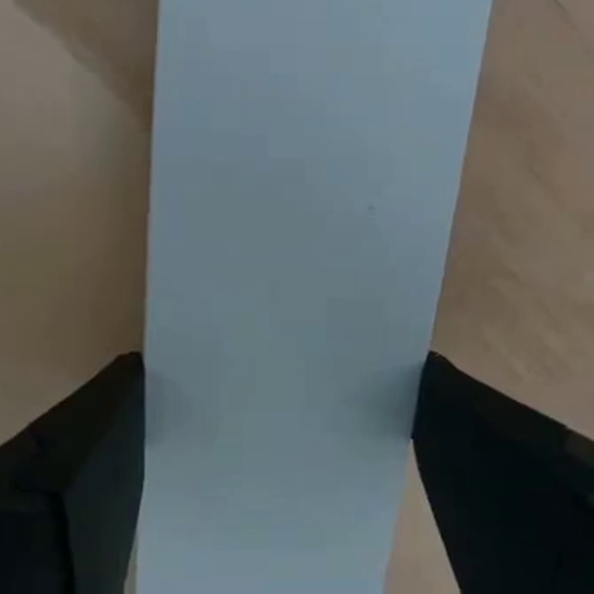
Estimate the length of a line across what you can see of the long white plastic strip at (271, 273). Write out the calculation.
Real span ≈ 4.7 cm
Edge pixels: (151, 268), (439, 282)
Apparent span = sqrt((439 - 151)^2 + (282 - 268)^2) = 288 px
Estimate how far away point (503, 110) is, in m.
0.12
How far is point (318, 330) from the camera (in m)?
0.10
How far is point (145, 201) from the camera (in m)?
0.12
